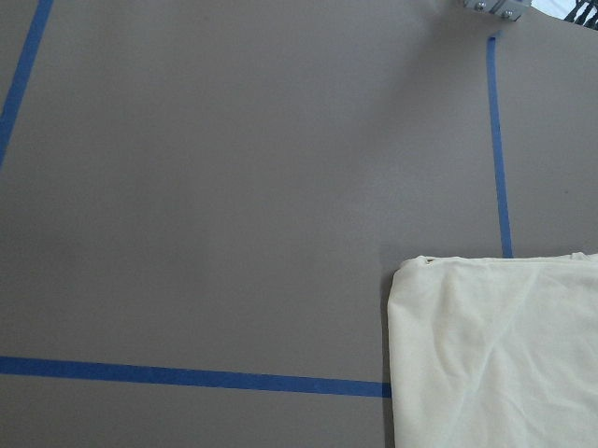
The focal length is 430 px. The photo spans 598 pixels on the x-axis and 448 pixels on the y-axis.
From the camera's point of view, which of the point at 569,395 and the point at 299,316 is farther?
the point at 569,395

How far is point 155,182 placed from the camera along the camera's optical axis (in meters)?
0.311

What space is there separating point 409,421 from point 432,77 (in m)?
0.298

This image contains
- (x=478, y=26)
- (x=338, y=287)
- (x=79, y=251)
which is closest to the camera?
(x=79, y=251)

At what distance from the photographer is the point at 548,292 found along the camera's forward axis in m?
0.368

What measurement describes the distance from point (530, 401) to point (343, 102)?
282 mm

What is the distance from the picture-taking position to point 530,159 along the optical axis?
0.408 meters

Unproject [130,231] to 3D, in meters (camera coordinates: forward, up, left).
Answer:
(0.297, -0.004, 0.115)

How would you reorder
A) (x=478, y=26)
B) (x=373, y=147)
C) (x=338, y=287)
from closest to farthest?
(x=338, y=287) → (x=373, y=147) → (x=478, y=26)

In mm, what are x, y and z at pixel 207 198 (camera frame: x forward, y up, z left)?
(318, 21, 67)

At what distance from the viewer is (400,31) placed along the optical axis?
413 mm

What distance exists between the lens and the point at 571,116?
439 millimetres

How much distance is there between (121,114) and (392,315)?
0.250 metres

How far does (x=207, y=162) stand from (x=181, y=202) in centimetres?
3.7

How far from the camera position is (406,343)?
323 millimetres

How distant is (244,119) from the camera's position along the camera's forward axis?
1.129 ft

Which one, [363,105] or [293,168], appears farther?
[363,105]

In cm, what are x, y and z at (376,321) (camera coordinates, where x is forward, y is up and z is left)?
(32.3, -7.1, -5.7)

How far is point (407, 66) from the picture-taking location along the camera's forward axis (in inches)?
15.84

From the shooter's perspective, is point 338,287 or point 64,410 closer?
point 64,410

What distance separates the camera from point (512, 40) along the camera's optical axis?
17.65 inches

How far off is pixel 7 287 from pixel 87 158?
0.099m

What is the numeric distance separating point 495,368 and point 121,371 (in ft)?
0.888
